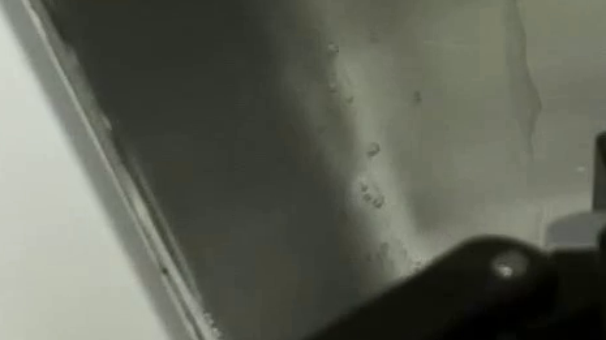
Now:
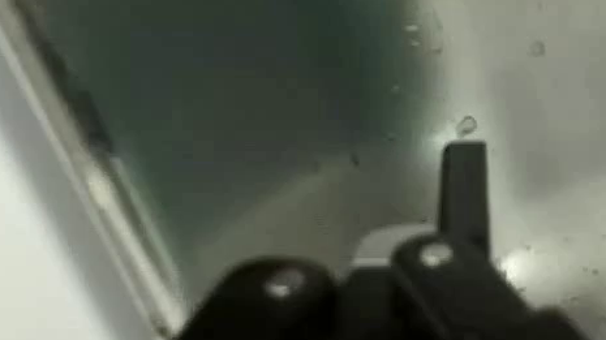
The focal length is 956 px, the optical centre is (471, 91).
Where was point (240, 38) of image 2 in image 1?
[207, 98]
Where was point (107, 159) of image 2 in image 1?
[122, 176]
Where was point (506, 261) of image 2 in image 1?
[407, 249]
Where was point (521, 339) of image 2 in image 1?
on the gripper
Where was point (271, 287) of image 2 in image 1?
on the gripper
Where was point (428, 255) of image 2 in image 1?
on the gripper
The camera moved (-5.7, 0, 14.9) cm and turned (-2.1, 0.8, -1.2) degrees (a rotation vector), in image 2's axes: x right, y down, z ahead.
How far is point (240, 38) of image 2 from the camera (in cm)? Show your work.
Same point in image 1: (207, 98)
Lens distortion: small
With the camera's turn undone = (207, 98) rotated by (2.1, -0.8, 1.2) degrees = (193, 57)
Parallax in x = 193 - 240 = -47 px
Pixels from centre = 193 - 471 = -278 px
Depth = (focal length · move right - pixels from centre · move ahead) / parallax = (956 · (-5.7) - (-278) · 14.9) / (-47) = (-5449.2 - (-4142.2)) / (-47) = -1307 / (-47) = 27.8 cm
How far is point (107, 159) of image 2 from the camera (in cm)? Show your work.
Same point in image 1: (122, 176)
Lens distortion: small
With the camera's turn undone = (122, 176) rotated by (2.1, -0.8, 1.2) degrees = (106, 134)
Parallax in y = 134 - 159 = -25 px
Pixels from centre = 134 - 91 = 43 px
Depth = (focal length · move down - pixels from centre · move ahead) / parallax = (956 · 0 - 43 · 14.9) / (-25) = (0 - 640.7) / (-25) = -640.7 / (-25) = 25.6 cm
